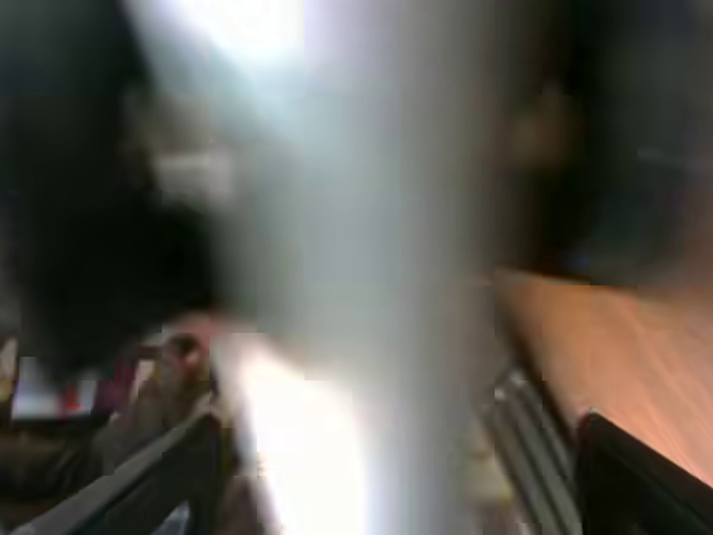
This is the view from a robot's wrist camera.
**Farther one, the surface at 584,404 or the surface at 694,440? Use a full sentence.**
In terms of distance to the camera, between the surface at 584,404 and the surface at 694,440 the larger belongs to the surface at 584,404.

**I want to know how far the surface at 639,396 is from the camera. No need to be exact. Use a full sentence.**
From the viewpoint of this photo, the surface at 639,396 is 29 cm away.

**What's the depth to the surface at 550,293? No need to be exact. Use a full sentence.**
Seen from the camera, the surface at 550,293 lies at a depth of 36 cm.

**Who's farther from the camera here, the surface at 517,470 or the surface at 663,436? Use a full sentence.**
Out of the surface at 517,470 and the surface at 663,436, the one further from the camera is the surface at 517,470.

